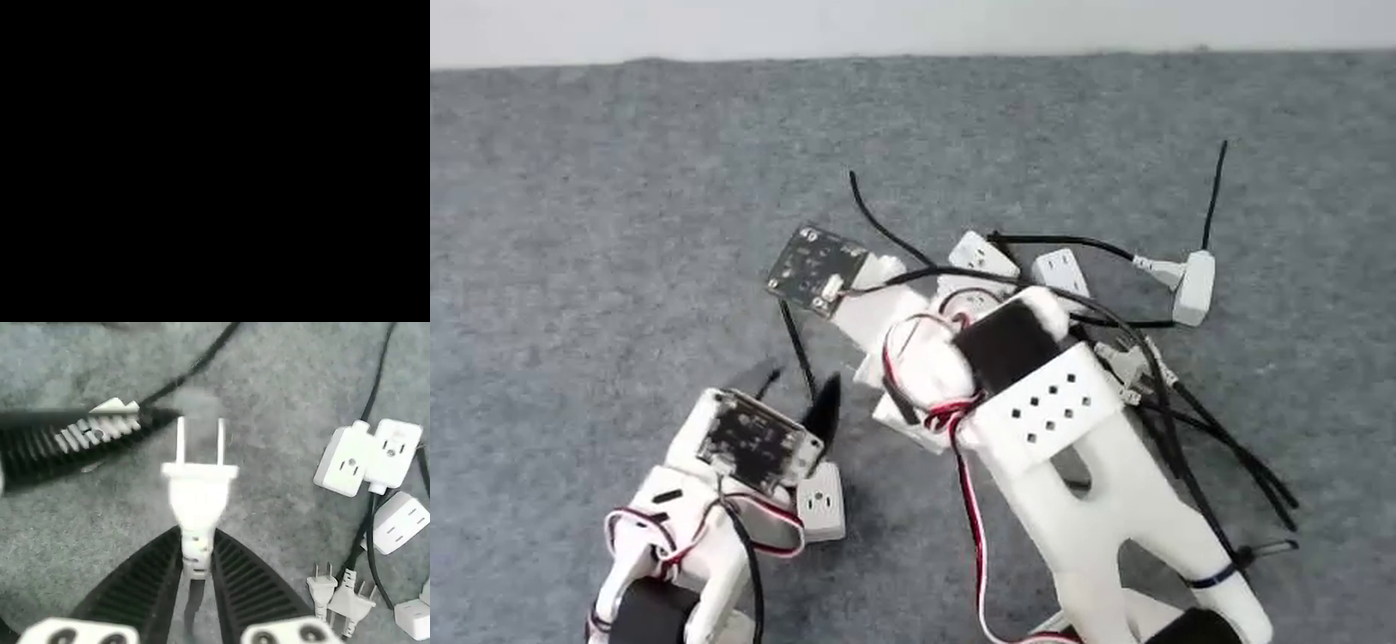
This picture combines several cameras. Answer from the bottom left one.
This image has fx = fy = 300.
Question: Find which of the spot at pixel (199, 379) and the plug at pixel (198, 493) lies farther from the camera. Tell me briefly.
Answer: The spot at pixel (199, 379), I'd say.

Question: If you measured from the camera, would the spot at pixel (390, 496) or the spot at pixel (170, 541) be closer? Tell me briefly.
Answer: The nearer one is the spot at pixel (170, 541).

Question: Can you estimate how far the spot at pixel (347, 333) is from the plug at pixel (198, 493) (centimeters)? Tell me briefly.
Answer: Estimated: 19.8 centimeters.

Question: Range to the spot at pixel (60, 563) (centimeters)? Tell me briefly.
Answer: Its depth is about 22.8 centimeters.

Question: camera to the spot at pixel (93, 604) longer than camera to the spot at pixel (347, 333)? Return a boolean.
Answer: False

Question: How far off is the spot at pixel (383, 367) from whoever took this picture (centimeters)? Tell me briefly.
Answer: About 23.5 centimeters from the camera.

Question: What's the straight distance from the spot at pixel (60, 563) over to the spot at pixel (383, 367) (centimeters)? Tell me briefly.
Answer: Around 28.8 centimeters, point to point.

